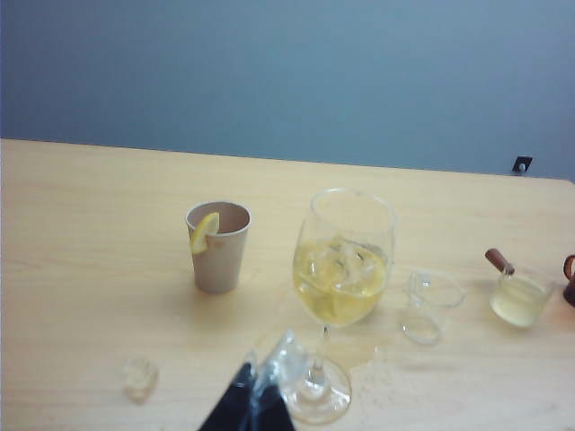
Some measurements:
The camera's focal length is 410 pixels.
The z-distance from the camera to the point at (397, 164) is 2.107 metres.
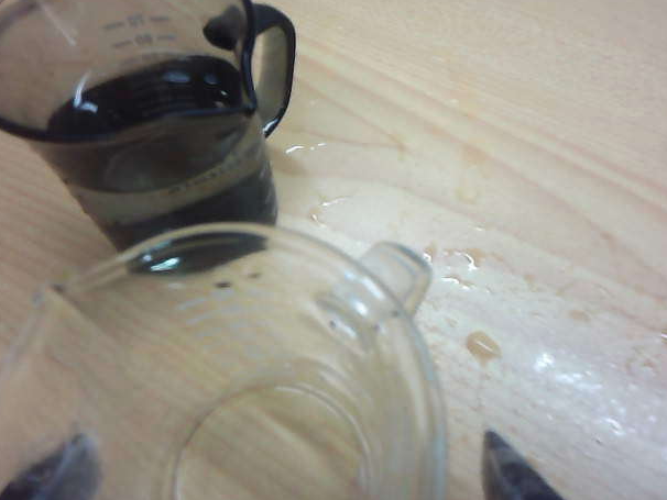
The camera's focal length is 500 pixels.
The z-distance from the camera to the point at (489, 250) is 0.145 metres.
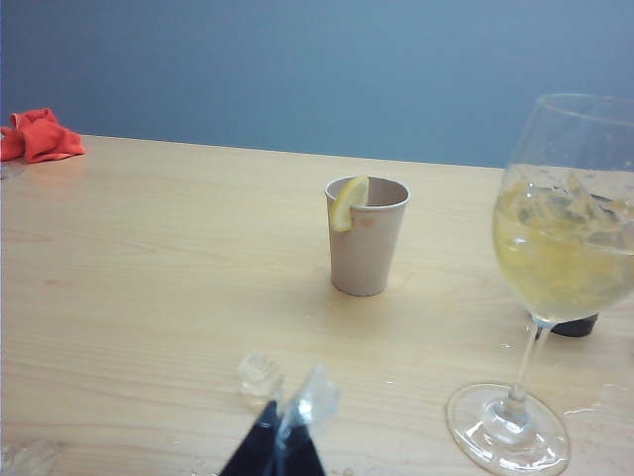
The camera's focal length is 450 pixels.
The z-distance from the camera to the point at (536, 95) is 0.713 metres.
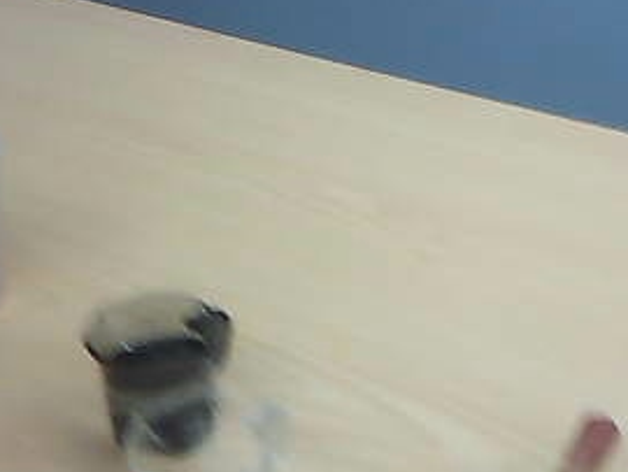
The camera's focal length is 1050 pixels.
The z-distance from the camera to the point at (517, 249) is 0.671 metres.
